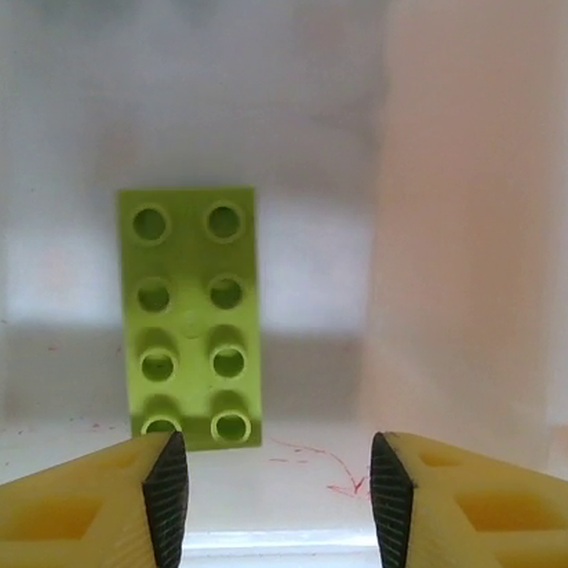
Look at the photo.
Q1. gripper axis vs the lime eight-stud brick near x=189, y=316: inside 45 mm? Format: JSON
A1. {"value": true}

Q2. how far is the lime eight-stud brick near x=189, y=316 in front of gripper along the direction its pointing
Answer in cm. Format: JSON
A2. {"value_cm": 3.7}

